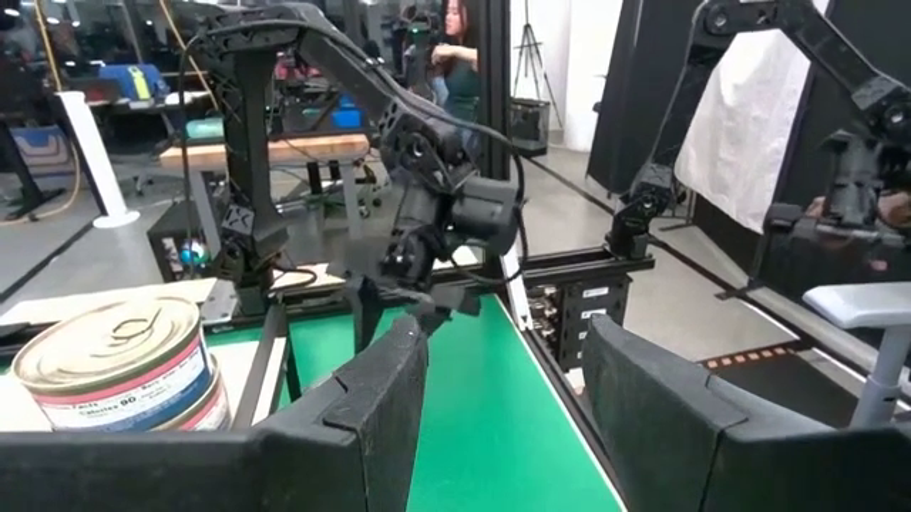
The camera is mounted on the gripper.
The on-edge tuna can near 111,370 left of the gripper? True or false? True.
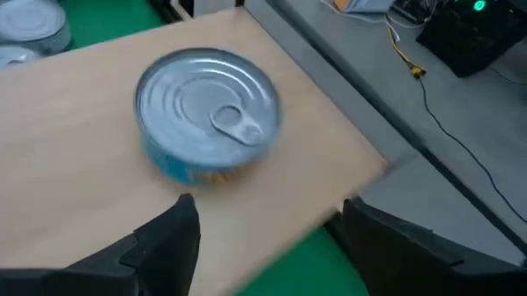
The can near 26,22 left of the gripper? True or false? True.
